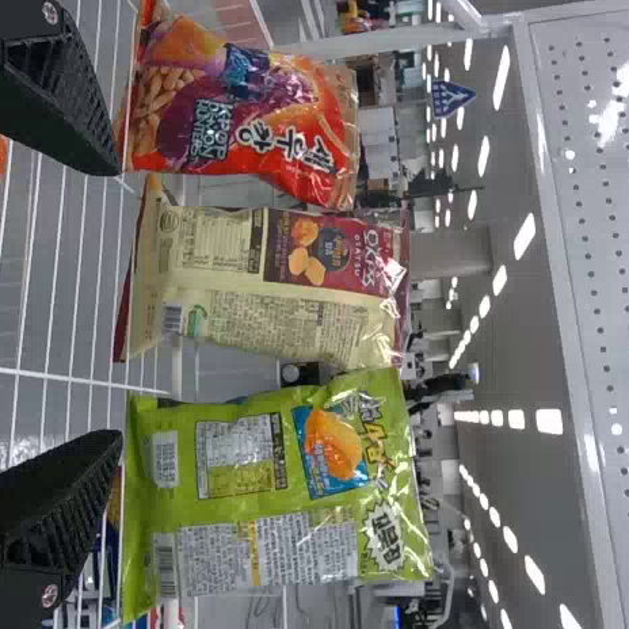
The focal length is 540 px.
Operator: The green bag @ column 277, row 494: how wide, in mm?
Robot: 139 mm.
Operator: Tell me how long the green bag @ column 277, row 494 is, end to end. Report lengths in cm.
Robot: 22 cm.
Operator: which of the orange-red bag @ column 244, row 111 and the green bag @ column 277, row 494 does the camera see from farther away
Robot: The orange-red bag.
